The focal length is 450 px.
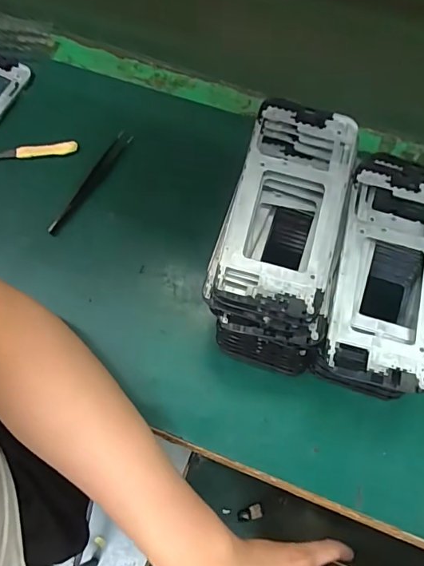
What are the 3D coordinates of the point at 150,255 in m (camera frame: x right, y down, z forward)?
(-0.057, -0.024, 0.412)

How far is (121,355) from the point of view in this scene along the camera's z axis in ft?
1.235

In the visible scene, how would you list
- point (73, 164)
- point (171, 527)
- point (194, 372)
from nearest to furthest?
point (171, 527)
point (194, 372)
point (73, 164)

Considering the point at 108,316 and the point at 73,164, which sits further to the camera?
the point at 73,164

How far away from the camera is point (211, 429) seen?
345 mm

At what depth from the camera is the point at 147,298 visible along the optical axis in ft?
1.295

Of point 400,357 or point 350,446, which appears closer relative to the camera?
point 400,357

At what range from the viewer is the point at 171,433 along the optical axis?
1.131 feet

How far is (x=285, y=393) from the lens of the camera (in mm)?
357

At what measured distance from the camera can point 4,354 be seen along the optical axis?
11.78 inches

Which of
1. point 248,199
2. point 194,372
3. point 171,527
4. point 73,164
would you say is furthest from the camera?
point 73,164

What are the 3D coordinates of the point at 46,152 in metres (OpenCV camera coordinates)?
(-0.162, -0.126, 0.444)

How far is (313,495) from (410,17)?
0.513 m

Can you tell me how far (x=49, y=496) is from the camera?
0.466 metres

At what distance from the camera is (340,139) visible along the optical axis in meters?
0.346

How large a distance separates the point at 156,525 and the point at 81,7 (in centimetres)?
55.9

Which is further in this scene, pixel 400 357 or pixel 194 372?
pixel 194 372

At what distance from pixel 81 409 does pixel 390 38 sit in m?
0.535

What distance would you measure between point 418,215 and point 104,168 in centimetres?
28.2

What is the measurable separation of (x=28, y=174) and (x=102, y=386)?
24.1cm

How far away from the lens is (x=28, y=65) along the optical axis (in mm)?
488

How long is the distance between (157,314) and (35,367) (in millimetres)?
120

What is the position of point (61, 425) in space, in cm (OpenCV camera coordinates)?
(-10.3, 9.8, 29.5)
